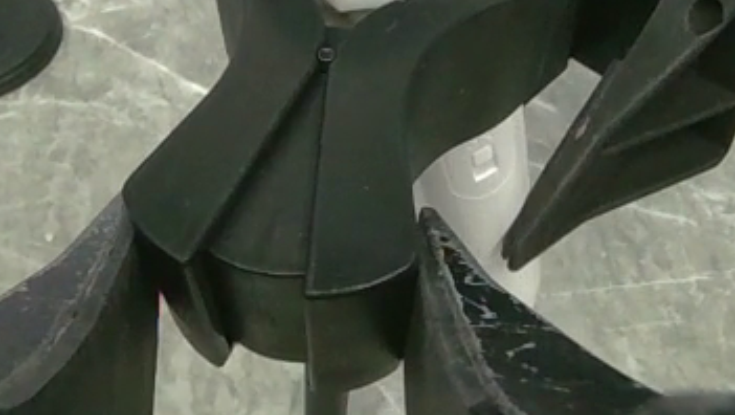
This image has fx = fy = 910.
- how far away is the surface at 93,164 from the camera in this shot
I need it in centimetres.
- 53.3cm
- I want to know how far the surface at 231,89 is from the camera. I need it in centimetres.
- 13.0cm
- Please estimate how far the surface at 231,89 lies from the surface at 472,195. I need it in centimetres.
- 10.4cm
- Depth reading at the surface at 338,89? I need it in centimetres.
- 12.8cm
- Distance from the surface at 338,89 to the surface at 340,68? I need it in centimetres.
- 0.4cm
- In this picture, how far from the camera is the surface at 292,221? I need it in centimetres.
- 12.0cm
